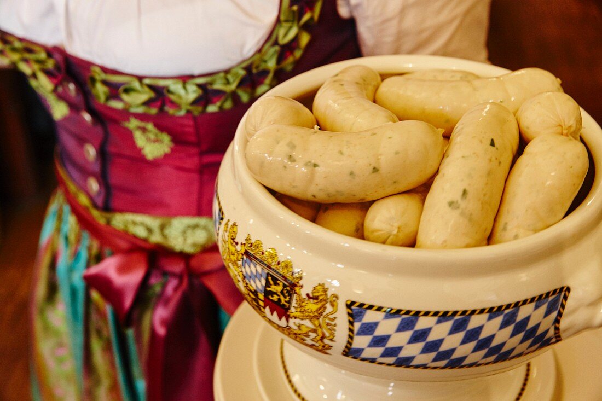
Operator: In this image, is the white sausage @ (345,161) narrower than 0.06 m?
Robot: yes
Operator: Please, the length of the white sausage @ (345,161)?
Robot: 0.113 m
